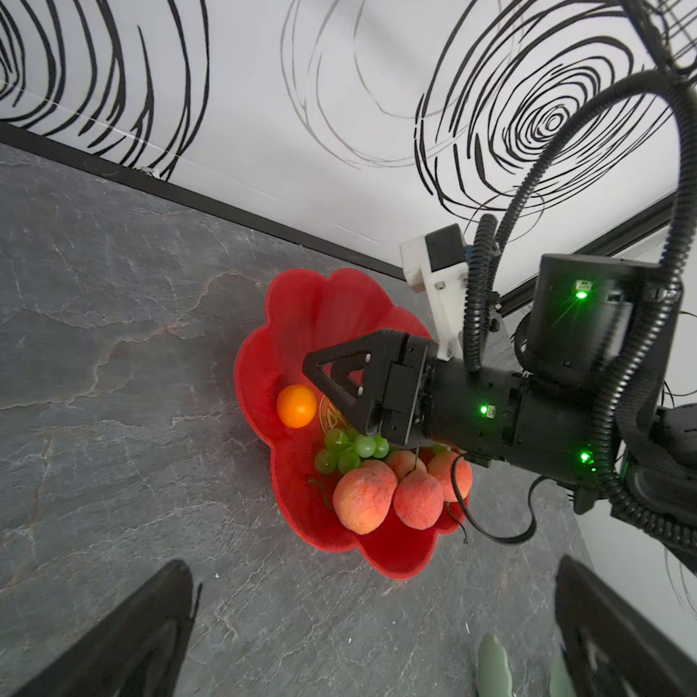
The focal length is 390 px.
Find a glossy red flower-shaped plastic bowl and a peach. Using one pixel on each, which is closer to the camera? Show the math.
Glossy red flower-shaped plastic bowl: at (323, 311), depth: about 37.2 cm
Peach: at (416, 502), depth: about 31.3 cm
Depths: 31.3 < 37.2
Closer to the camera: peach
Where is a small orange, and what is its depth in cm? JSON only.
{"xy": [295, 398], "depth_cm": 30.6}
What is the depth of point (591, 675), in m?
0.078
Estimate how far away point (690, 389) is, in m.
0.583
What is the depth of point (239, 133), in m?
0.352
